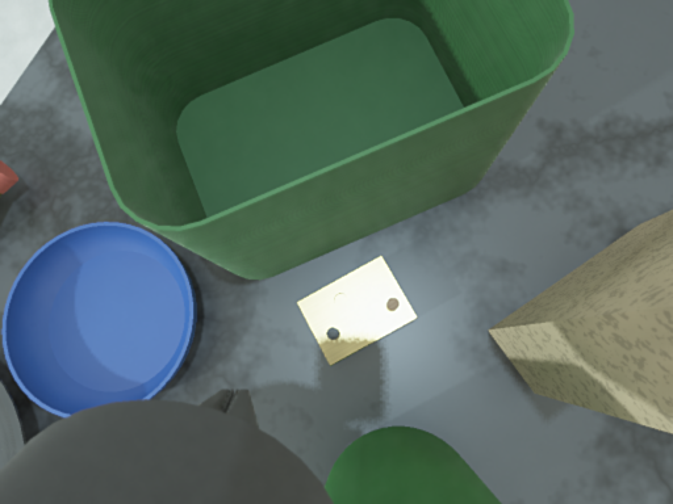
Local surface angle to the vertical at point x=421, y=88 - 90 degrees
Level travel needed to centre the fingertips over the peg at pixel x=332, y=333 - 0.033 m
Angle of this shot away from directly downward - 12 degrees
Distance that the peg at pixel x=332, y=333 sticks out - 0.013 m
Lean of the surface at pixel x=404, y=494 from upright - 0 degrees
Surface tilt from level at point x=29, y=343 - 57 degrees
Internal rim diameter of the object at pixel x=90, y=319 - 0.121 m
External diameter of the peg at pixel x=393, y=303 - 0.008 m
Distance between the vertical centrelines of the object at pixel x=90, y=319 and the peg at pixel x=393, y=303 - 0.187 m
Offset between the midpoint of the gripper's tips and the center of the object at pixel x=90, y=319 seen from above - 0.133 m
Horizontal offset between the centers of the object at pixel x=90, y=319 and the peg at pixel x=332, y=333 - 0.152 m
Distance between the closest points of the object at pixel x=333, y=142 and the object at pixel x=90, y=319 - 0.019 m
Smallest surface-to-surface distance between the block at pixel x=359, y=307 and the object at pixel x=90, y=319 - 0.065 m
